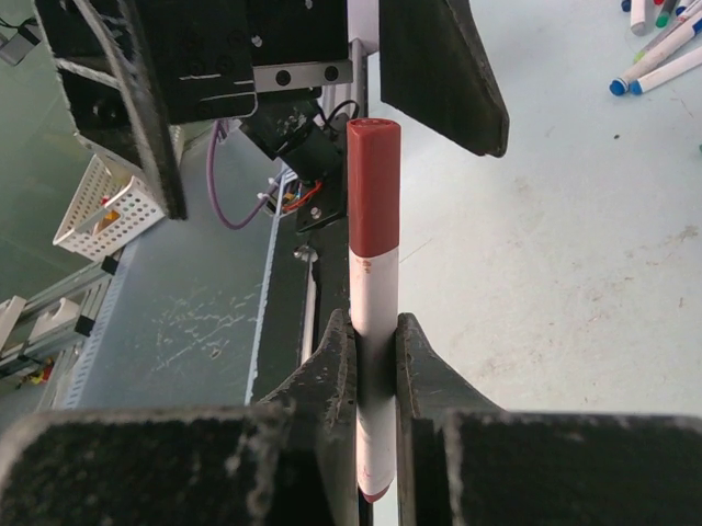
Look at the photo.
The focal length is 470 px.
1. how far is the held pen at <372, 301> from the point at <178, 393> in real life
Close to 50.2 cm.
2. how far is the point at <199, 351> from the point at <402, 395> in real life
Close to 52.9 cm.
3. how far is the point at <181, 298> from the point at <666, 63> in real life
Close to 62.5 cm.
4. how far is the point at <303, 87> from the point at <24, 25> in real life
Close to 86.8 cm.
